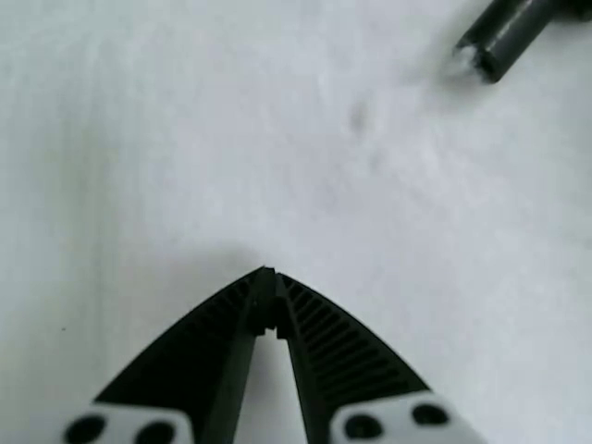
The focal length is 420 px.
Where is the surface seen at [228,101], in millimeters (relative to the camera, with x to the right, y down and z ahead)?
(-25, -45, 156)

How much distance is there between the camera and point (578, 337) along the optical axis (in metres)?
0.124

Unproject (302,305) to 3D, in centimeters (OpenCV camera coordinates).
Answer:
(0.2, 2.4, 11.7)

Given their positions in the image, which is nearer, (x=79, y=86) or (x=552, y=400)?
(x=552, y=400)

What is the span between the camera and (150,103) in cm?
16.0

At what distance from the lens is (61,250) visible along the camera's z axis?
0.510ft

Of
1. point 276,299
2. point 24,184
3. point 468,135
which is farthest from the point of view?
point 24,184

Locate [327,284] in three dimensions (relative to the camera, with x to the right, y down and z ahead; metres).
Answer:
(0.011, 0.021, 0.138)

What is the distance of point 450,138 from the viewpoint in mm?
142

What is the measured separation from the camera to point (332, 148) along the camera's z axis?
0.147 meters

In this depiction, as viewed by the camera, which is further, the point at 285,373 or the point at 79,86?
the point at 79,86

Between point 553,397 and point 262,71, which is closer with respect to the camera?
point 553,397

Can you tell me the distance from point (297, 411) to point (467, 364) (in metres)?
0.055

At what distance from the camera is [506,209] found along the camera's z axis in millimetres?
136

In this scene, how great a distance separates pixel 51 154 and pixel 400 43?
138 millimetres

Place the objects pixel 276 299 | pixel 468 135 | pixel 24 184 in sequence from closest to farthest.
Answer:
pixel 276 299, pixel 468 135, pixel 24 184

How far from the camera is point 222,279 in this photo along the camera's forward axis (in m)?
0.147

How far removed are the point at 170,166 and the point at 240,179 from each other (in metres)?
0.026

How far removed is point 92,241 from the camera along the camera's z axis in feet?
0.504

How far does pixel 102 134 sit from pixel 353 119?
0.309ft

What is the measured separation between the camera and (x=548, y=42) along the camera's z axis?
0.446ft

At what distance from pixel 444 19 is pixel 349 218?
0.252 ft

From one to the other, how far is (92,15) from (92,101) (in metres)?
0.035
